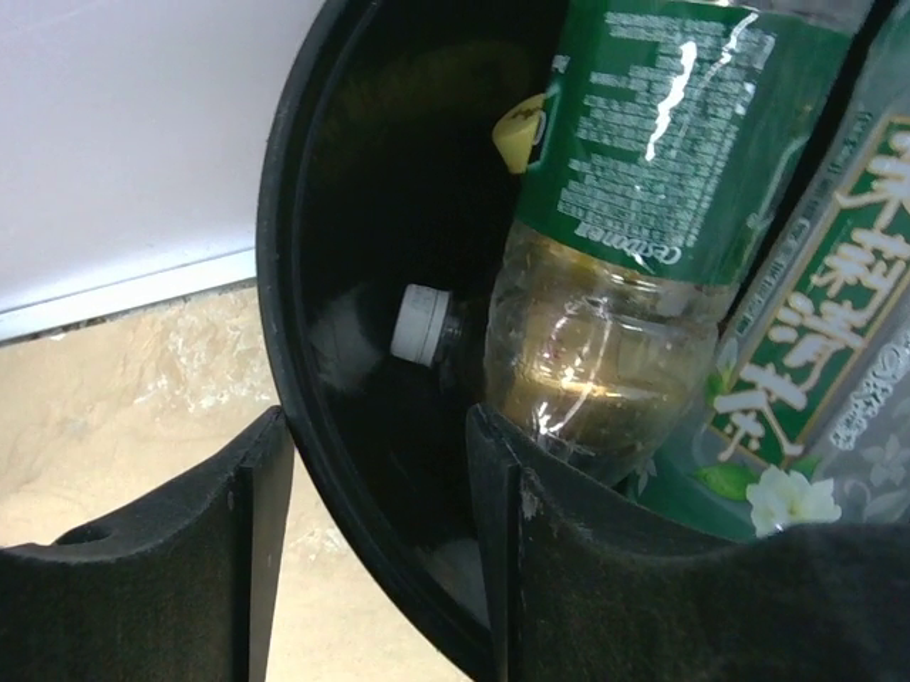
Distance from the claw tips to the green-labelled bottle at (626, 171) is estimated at 7.9 centimetres.
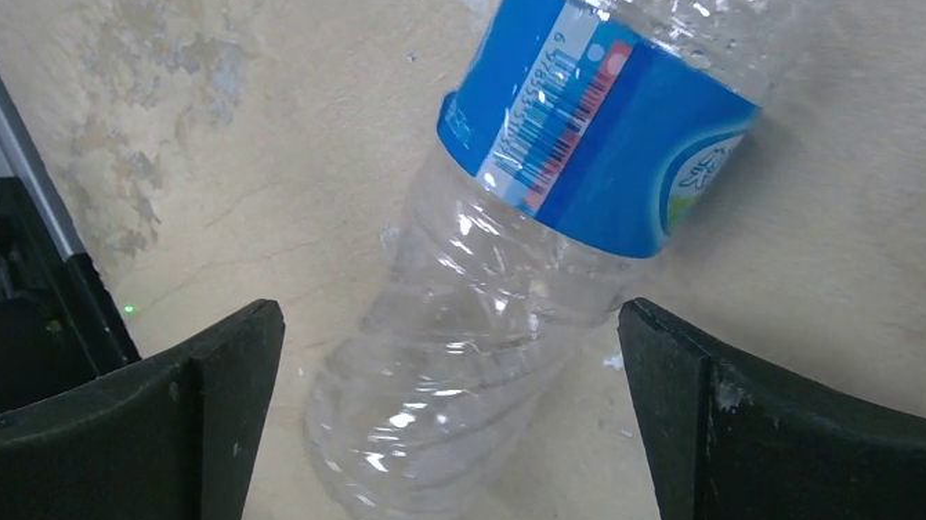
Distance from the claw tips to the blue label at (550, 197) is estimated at 4.9 centimetres.
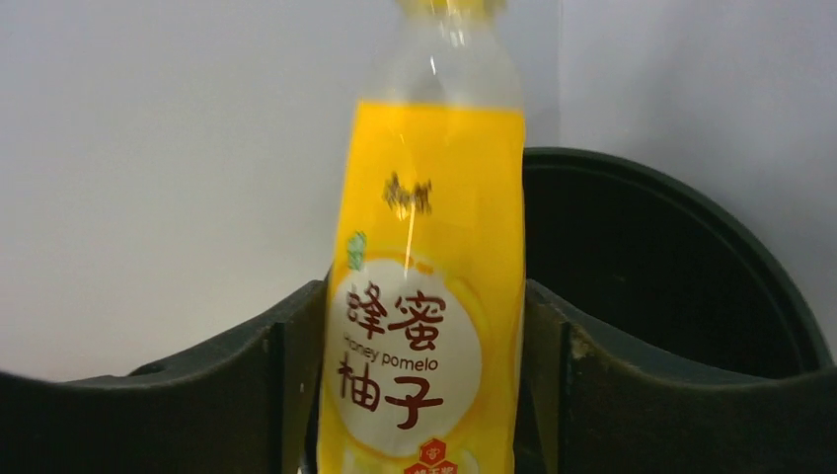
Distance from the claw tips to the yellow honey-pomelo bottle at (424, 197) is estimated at 3.8 centimetres.
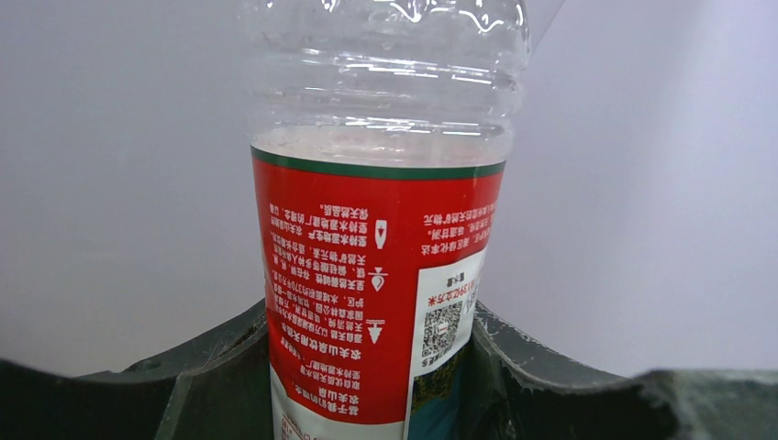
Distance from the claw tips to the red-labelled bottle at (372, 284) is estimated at 7.3 centimetres.
